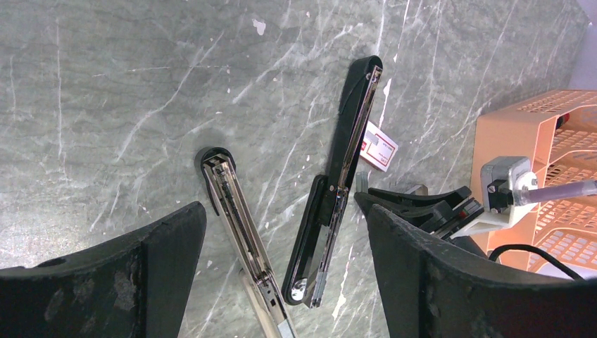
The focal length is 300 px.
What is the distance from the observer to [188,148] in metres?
0.25

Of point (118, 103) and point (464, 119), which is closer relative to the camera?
point (118, 103)

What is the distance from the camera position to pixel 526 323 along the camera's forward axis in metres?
0.05

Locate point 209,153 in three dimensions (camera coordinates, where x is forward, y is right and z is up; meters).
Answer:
(0.243, -0.070, 0.014)

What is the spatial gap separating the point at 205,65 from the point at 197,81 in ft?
0.05

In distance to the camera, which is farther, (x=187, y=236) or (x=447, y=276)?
(x=187, y=236)

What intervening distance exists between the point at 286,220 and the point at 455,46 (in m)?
0.34

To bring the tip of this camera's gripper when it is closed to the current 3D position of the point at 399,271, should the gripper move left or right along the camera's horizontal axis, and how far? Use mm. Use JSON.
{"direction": "right", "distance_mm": 40}

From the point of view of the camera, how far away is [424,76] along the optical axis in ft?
1.32

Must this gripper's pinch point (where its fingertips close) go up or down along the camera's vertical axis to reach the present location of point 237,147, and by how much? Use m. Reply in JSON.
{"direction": "up", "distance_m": 0.039}

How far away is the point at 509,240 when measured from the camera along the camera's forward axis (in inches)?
22.05

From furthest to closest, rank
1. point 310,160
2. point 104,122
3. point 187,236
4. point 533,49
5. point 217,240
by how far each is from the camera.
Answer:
point 533,49
point 310,160
point 217,240
point 104,122
point 187,236

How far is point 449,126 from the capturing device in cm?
46.2

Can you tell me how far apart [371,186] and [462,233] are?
0.454 ft

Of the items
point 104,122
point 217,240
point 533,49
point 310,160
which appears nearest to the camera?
point 104,122

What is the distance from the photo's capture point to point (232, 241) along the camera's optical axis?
10.89 inches

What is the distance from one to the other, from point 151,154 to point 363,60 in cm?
22.2

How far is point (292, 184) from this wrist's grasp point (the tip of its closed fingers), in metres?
0.17

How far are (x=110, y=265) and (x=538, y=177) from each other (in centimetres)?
60.7

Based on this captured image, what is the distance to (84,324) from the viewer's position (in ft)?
0.22

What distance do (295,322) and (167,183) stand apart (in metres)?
0.24

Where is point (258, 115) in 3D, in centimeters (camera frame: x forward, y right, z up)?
(28.2, -3.7, 5.1)

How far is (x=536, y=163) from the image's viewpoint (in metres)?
0.49

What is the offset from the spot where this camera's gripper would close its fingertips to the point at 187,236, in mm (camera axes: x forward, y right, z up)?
(-25, -39, -9)

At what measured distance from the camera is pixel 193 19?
0.23 meters

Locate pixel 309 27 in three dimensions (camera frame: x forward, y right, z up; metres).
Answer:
(0.289, 0.011, 0.137)

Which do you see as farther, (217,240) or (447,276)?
(217,240)
